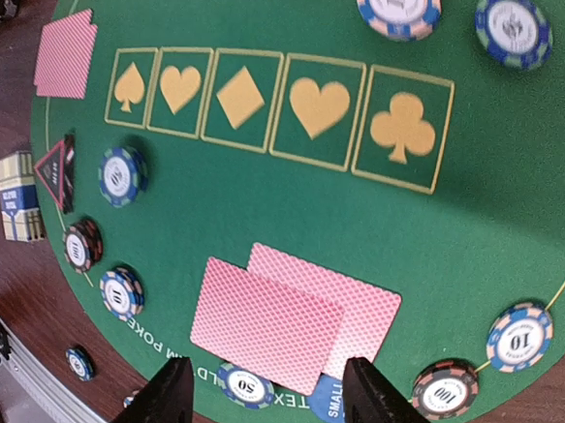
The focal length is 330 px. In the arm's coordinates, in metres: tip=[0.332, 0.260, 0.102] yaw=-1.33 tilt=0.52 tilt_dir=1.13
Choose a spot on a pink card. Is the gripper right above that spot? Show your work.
Pink card: at (273, 329)
Spot straight below the gripper: (332, 286)
Offset right in the picture ≈ -0.033 m
Offset up in the picture ≈ -0.031 m
Picture right, in the arm's axes = (cos(yaw), sin(yaw)) = (cos(-1.33), sin(-1.33)) = (0.238, -0.971)
Picture up, in the arm's axes = (-sin(yaw), cos(yaw)) = (0.971, 0.238)
Move = offset right × picture right + offset up × picture up = -0.033 × (0.238, -0.971) + (-0.031) × (0.971, 0.238) = (-0.038, 0.025) m
Goal = tip + move = (0.332, 0.260) + (-0.038, 0.025) = (0.294, 0.285) m
Distance to move = √((-0.038)² + 0.025²) = 0.045 m
Lined up (within 0.02 m)? 0.045 ≥ 0.02, so no
